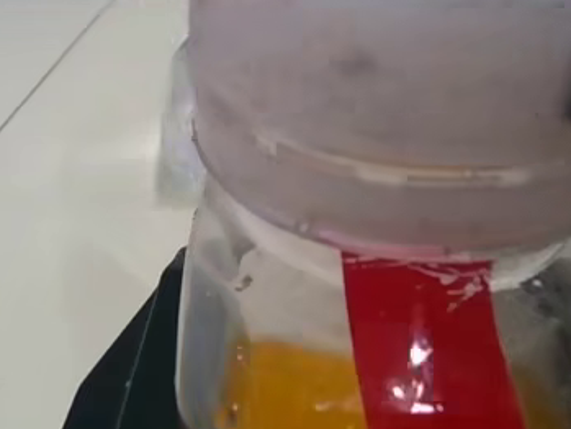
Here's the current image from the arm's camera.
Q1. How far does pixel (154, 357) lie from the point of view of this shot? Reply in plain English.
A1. Estimated at 0.069 metres.

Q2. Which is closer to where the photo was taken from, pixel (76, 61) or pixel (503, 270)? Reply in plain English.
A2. Pixel (503, 270), I think.

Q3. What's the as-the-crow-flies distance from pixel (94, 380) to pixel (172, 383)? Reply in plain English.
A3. Just about 0.009 metres.

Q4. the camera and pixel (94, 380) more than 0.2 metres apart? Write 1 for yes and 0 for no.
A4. 0

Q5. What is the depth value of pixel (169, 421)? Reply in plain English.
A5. I'd estimate 0.063 metres.

